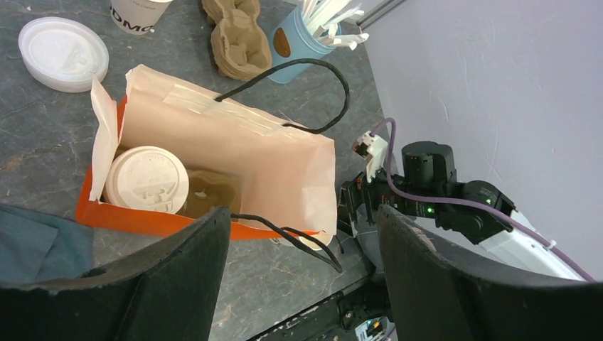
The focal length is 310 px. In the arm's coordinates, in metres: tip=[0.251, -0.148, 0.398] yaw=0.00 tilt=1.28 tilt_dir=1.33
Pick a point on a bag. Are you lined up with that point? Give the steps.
Bag: pixel (227, 138)
Going straight down, the gripper lands at: (134, 251)
Error right in the image ≈ 0.049 m
Error up in the image ≈ 0.126 m
Image right, in the arm's axes = (cos(yaw), sin(yaw)) = (cos(0.00), sin(0.00)) = (1.000, 0.000)
Image up, in the arm's axes = (-sin(yaw), cos(yaw)) = (0.000, 1.000)
Move = error right × image right + error up × image up = 0.049 × (1.000, 0.000) + 0.126 × (0.000, 1.000) = (0.049, 0.126) m
New position = tip + move = (0.251, -0.148) + (0.049, 0.126) = (0.300, -0.022) m
Length of the move = √(0.049² + 0.126²) = 0.135 m
Lined up (within 0.02 m)? 0.135 ≥ 0.02, so no
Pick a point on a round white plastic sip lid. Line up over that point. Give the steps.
Round white plastic sip lid: pixel (61, 46)
Going straight down, the gripper lands at: (134, 251)
Error right in the image ≈ -0.135 m
Error up in the image ≈ 0.252 m
Image right, in the arm's axes = (cos(yaw), sin(yaw)) = (cos(0.00), sin(0.00)) = (1.000, 0.000)
Image up, in the arm's axes = (-sin(yaw), cos(yaw)) = (0.000, 1.000)
Move = error right × image right + error up × image up = -0.135 × (1.000, 0.000) + 0.252 × (0.000, 1.000) = (-0.135, 0.252) m
New position = tip + move = (0.251, -0.148) + (-0.135, 0.252) = (0.116, 0.104) m
Length of the move = √((-0.135)² + 0.252²) = 0.286 m
Lined up to begin with (within 0.02 m)? 0.286 ≥ 0.02, so no
